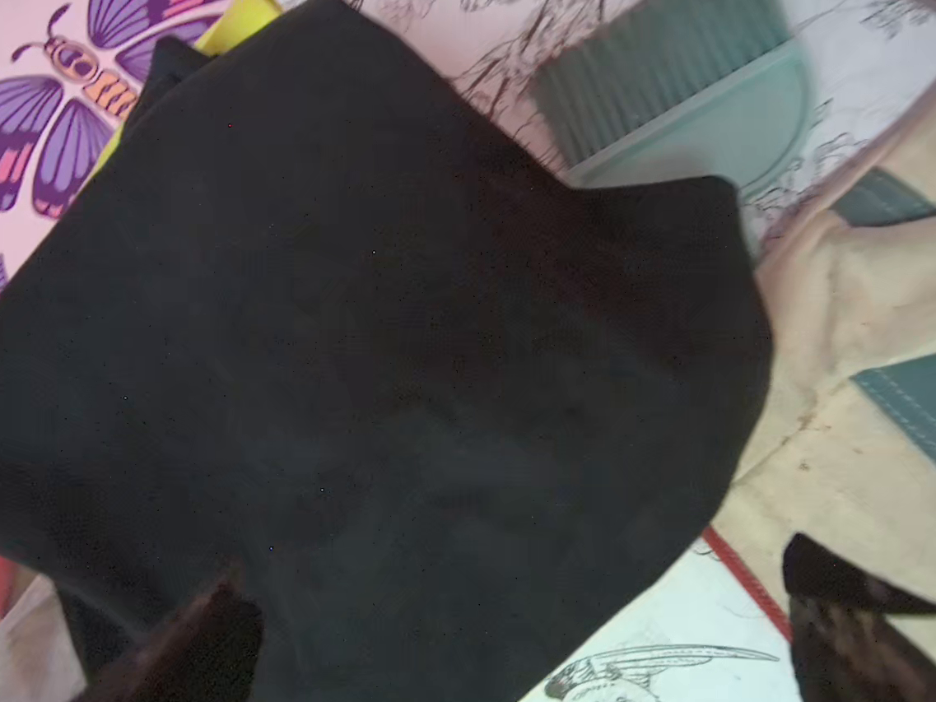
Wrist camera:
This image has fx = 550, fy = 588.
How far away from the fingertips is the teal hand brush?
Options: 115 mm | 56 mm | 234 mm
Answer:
234 mm
